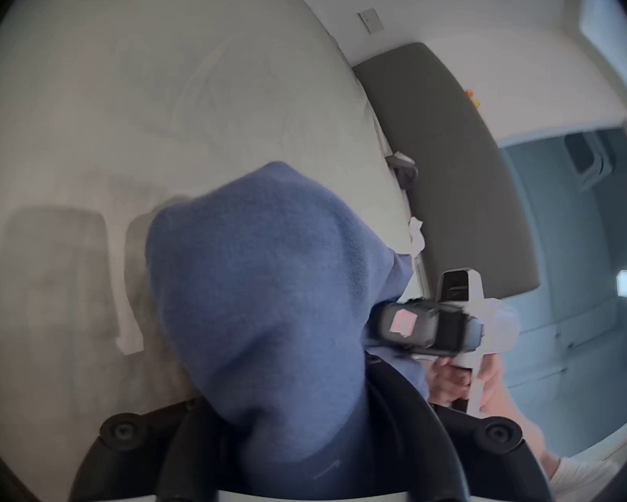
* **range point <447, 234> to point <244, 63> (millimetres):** 869
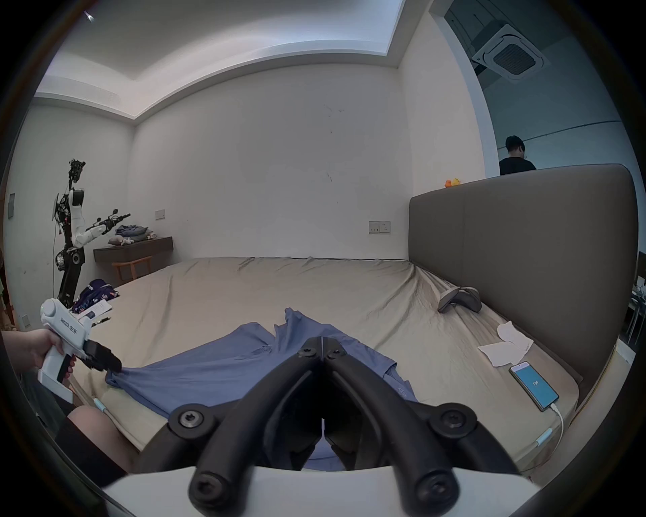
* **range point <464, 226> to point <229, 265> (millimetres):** 1461
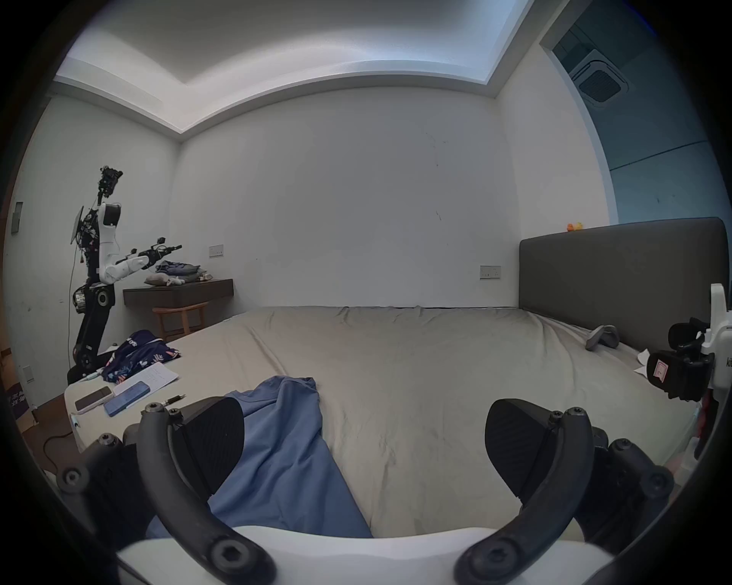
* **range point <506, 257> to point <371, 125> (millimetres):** 1408
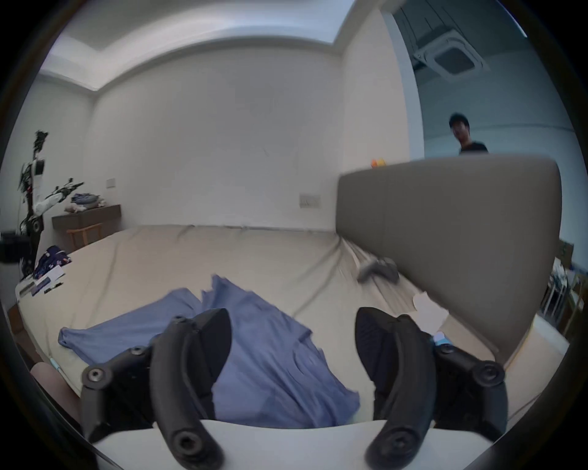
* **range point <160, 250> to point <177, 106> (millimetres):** 1340
